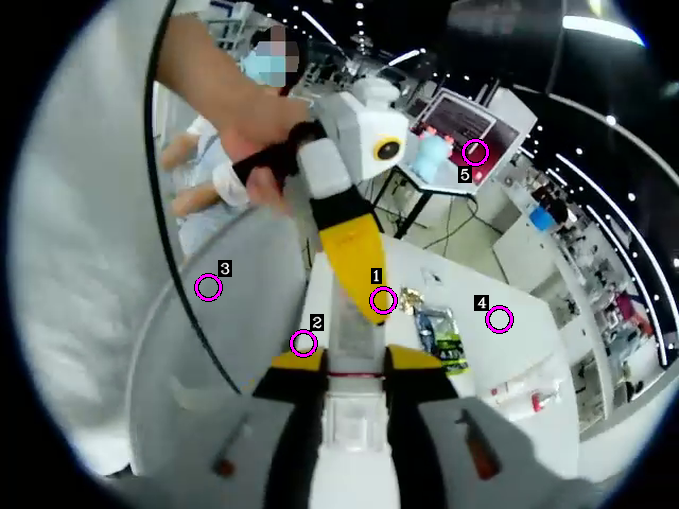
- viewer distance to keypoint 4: 53 cm
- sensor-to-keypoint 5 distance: 53 cm
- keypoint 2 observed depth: 29 cm
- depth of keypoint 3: 16 cm
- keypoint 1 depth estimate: 10 cm
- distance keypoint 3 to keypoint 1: 15 cm
